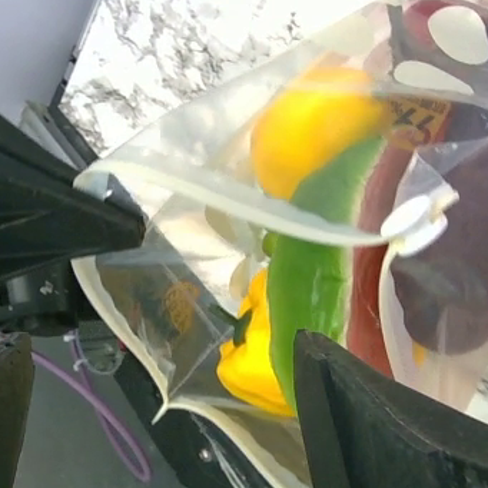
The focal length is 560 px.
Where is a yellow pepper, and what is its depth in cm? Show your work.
Pixel: (328, 110)
Endpoints: (254, 168), (371, 79)
Span in the image = √((371 - 254)² + (168 - 79)²) = 147 px
Real span ≈ 5.2 cm
Depth = focal length × real span / span in the image = 560 × 5.2 / 147 = 19.8 cm
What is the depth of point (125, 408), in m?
0.575
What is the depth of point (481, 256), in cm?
18.9
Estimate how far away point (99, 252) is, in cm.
21.9
